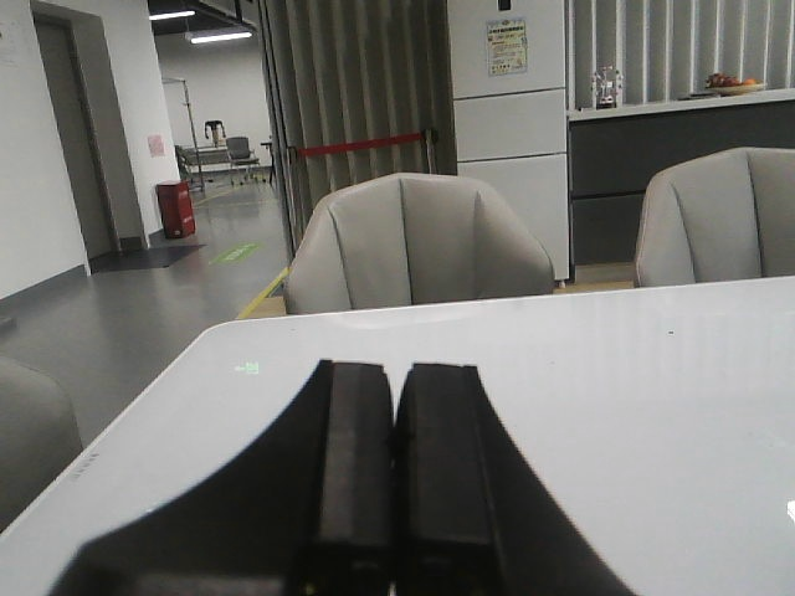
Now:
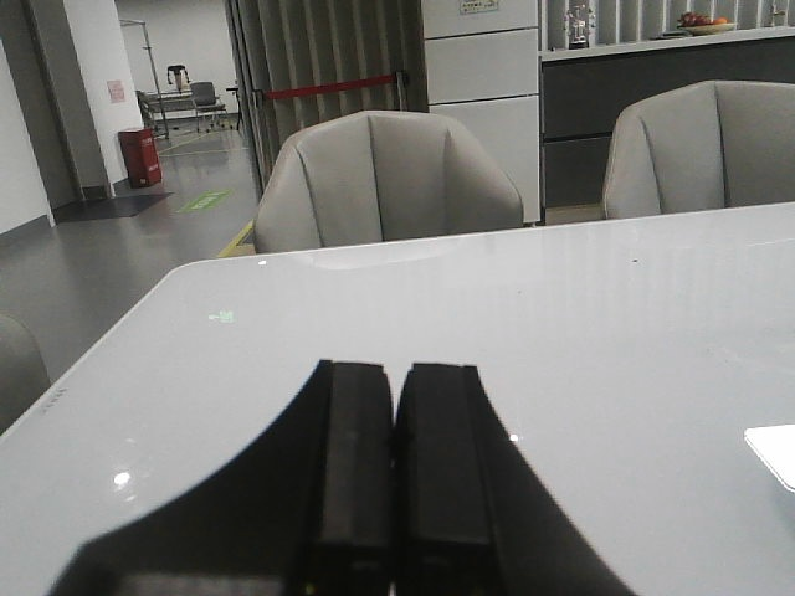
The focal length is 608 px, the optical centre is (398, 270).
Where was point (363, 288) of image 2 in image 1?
[392, 354]
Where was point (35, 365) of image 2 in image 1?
[67, 424]
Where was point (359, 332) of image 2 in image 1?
hidden
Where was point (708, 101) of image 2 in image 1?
[741, 168]
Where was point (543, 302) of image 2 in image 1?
[576, 375]
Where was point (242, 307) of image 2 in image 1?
[272, 371]
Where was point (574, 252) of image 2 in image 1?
[607, 322]
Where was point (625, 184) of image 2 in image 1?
[657, 250]
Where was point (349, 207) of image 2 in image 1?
[379, 268]
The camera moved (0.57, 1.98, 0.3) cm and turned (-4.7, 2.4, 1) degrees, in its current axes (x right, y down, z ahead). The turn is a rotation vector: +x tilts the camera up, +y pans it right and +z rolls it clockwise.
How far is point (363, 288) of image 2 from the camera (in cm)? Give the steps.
Match in image 1: (392, 354)
Lens distortion: small
Corrected for the turn = (392, 354) rotated by (4.7, -2.4, -1) degrees = (368, 304)
Shift in y = 304 - 288 = 16 px
Pixels from centre = 304 - 270 = 34 px
Depth = (focal length · move down - pixels from centre · move ahead) / shift = (608 · 1.98 - 34 · 0.3) / 16 = (1203.84 - 10.2) / 16 = 1193.64 / 16 = 74.6 cm
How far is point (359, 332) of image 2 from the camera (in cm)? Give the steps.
Match in image 1: hidden, so can't triangulate
Depth ≈ 62.7 cm
